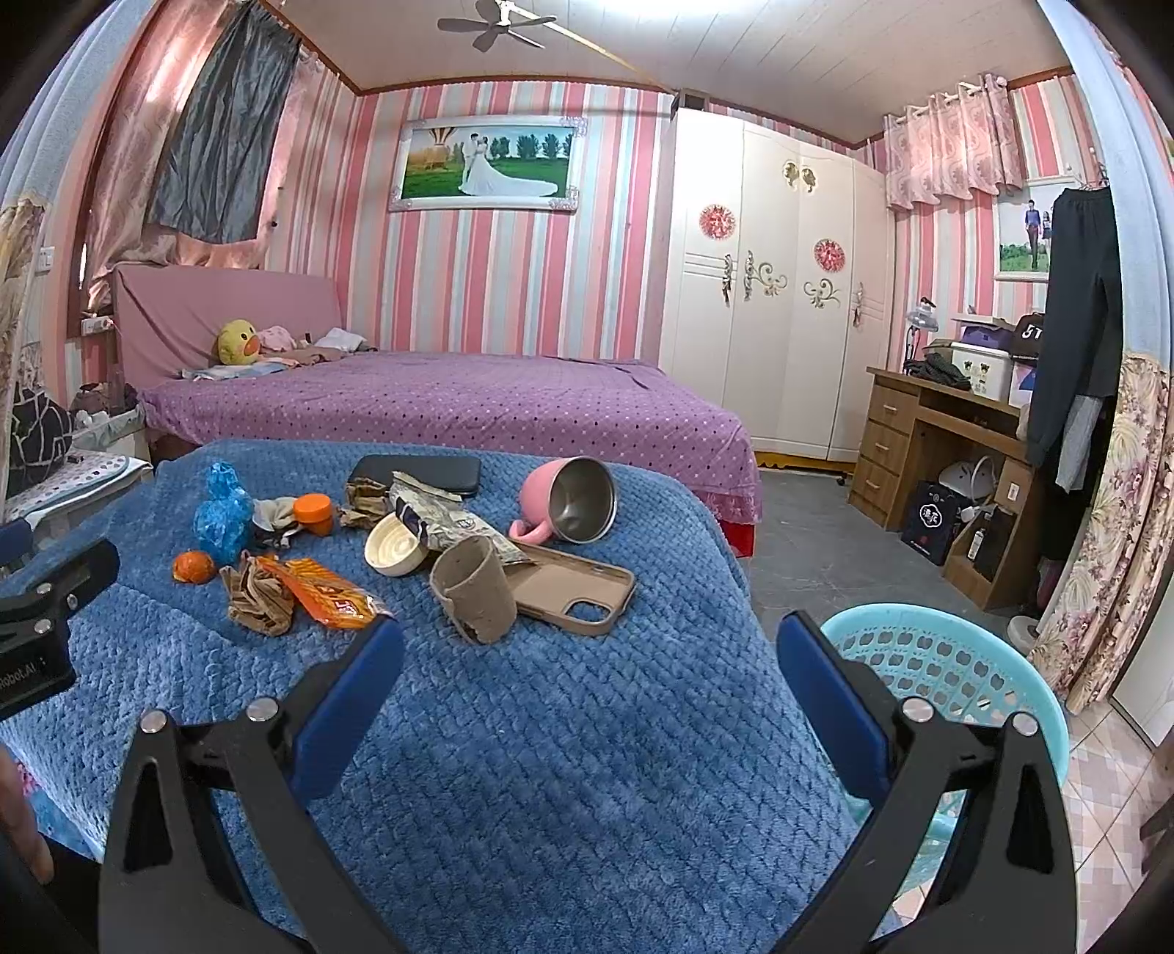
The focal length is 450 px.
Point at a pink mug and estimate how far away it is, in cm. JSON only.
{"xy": [569, 503], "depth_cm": 45.2}
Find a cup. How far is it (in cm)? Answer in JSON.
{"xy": [475, 588], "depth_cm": 25.0}
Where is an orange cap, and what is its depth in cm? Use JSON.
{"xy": [314, 514], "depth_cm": 35.5}
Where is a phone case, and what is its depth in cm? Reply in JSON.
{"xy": [580, 588], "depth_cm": 33.4}
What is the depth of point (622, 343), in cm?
297.2
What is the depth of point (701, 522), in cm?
49.8
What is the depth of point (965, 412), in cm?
141.2
